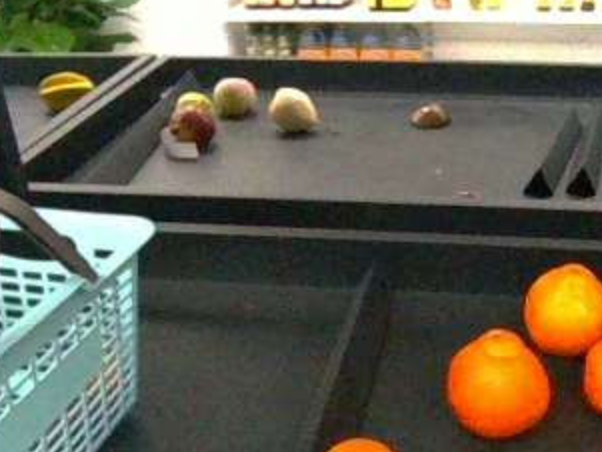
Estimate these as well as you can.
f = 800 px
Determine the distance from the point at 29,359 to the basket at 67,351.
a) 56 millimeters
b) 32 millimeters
a) 56 millimeters
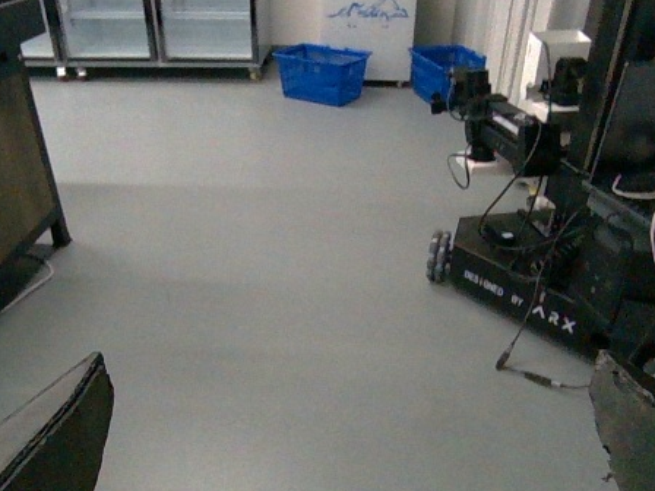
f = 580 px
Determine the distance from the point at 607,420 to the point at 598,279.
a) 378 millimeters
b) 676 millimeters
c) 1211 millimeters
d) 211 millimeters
c) 1211 millimeters
